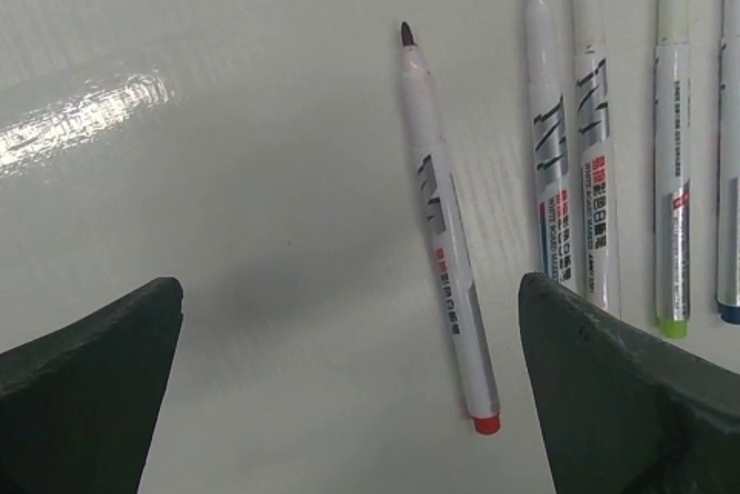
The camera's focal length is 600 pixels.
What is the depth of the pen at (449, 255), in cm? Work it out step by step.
Physical size ≈ 13.5 cm
Edges: (403, 23), (486, 434)
Apparent size = √((486 - 403)² + (434 - 23)²) = 419 px
Depth = focal length × physical size / apparent size = 600 × 13.5 / 419 = 19.3 cm
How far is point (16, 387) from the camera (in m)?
0.080
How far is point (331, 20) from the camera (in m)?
0.169
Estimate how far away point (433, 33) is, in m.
0.175
